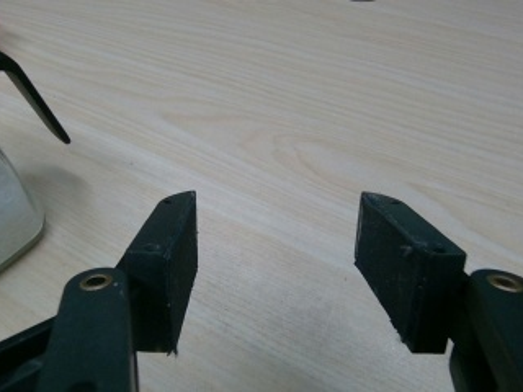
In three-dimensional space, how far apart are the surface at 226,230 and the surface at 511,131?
19.9 centimeters
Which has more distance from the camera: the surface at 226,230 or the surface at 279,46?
the surface at 279,46
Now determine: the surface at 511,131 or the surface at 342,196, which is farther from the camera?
the surface at 511,131
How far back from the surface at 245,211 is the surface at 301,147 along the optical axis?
3.3 centimeters
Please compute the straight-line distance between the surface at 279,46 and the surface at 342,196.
16.7 centimeters
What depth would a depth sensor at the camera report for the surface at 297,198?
19.1 centimeters
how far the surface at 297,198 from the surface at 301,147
4.1 centimeters
